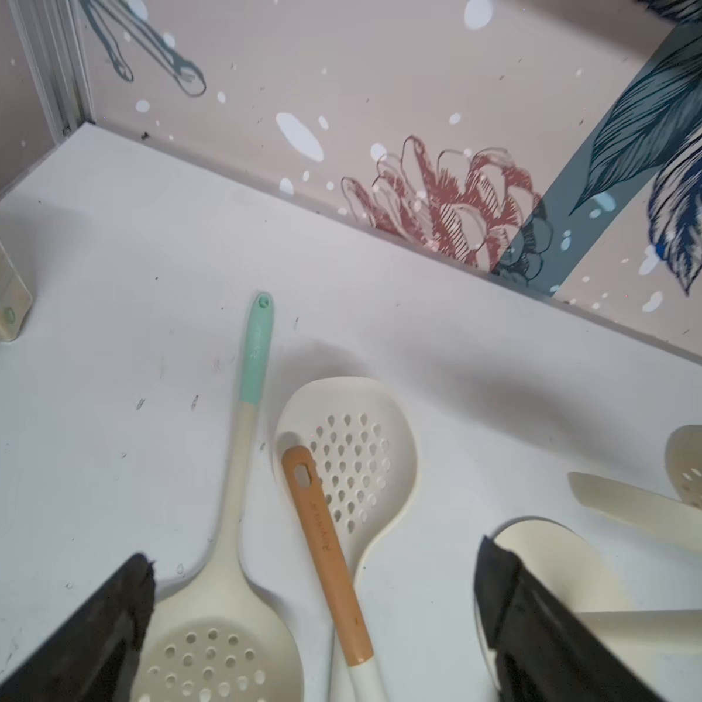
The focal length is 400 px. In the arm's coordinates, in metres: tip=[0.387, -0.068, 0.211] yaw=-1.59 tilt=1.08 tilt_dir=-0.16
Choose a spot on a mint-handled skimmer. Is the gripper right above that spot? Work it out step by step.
Mint-handled skimmer: at (244, 437)
Going straight down, the gripper lands at: (239, 604)
Error right in the image ≈ -0.007 m
Error up in the image ≈ 0.104 m
Image right, in the arm's axes = (cos(yaw), sin(yaw)) = (cos(-1.59), sin(-1.59)) = (-0.019, -1.000)
Image up, in the arm's axes = (-sin(yaw), cos(yaw)) = (1.000, -0.019)
Move = error right · image right + error up · image up = -0.007 · (-0.019, -1.000) + 0.104 · (1.000, -0.019) = (0.104, 0.005) m
New position = tip + move = (0.387, -0.068) + (0.104, 0.005) = (0.491, -0.063) m
Distance to move = √(0.104² + 0.005²) = 0.104 m
Lined up (within 0.02 m)? 0.104 ≥ 0.02, so no
